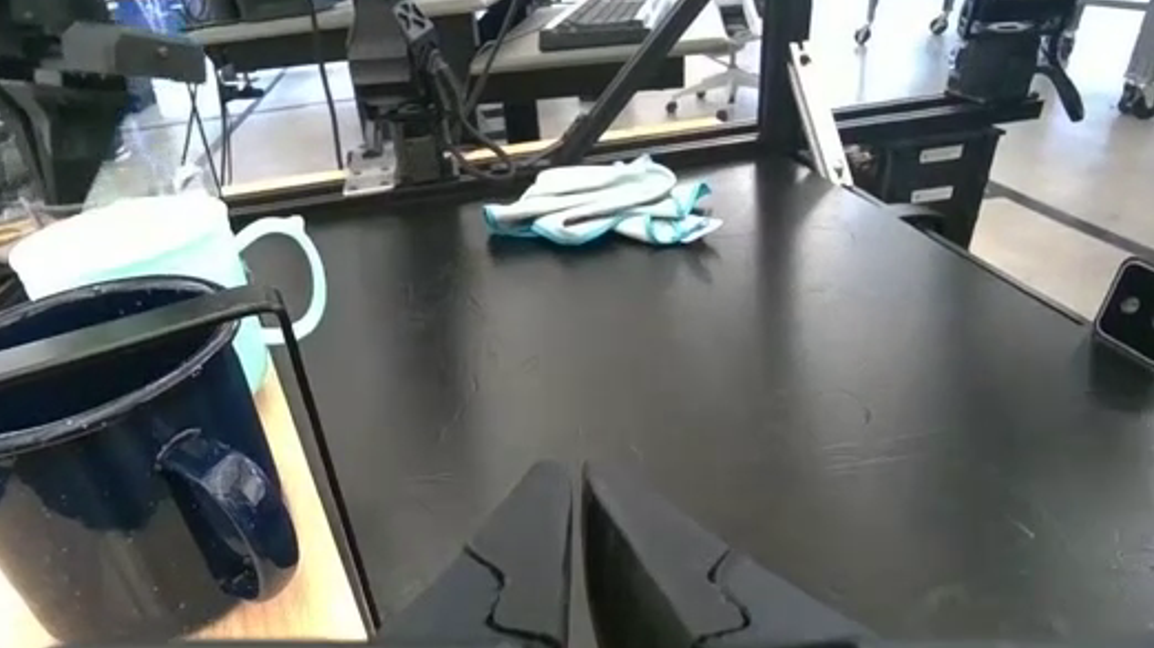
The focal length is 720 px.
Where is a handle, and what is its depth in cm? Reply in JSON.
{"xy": [242, 520], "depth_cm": 17.3}
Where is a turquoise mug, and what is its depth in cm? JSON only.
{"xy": [153, 235], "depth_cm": 28.4}
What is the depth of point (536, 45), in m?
1.034
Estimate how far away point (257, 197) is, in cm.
73.6
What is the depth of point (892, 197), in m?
0.771
